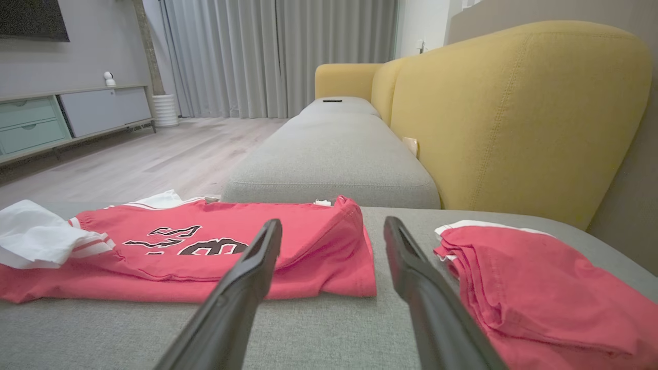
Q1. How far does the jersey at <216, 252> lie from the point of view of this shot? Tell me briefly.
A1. The jersey at <216, 252> has a depth from the camera of 28.4 cm.

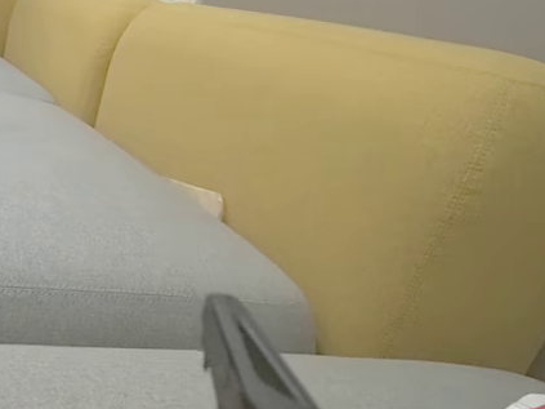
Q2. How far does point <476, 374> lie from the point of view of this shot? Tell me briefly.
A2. Point <476, 374> has a depth from the camera of 72.7 cm.

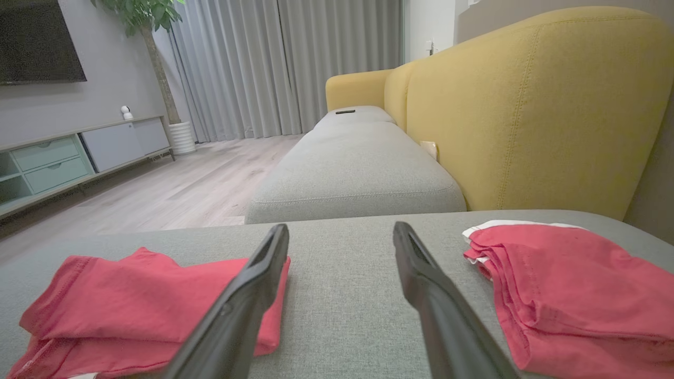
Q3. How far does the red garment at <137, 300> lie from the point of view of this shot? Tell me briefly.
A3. The red garment at <137, 300> has a depth from the camera of 21.2 cm.

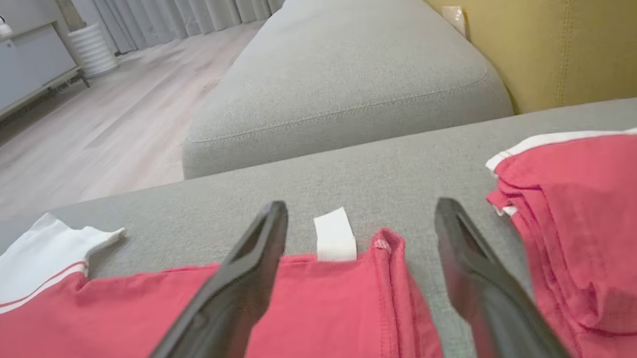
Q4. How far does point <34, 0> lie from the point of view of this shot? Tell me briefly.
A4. Point <34, 0> has a depth from the camera of 291.2 cm.

